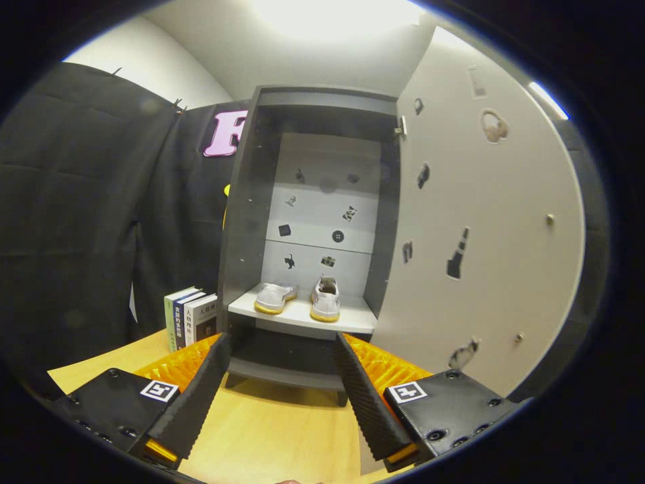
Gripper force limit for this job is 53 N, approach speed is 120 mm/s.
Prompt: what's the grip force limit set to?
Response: 53 N

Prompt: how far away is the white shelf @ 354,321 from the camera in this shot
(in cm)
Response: 45.0 centimeters

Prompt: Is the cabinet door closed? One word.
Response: No

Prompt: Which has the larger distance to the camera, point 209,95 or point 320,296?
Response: point 209,95

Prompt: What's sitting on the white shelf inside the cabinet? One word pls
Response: Shoes

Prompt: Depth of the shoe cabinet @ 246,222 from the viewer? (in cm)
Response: 49.4 centimeters

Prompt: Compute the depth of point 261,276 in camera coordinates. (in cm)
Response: 68.0 centimeters

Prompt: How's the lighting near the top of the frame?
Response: It's very bright, with the ceiling light blown out to white.

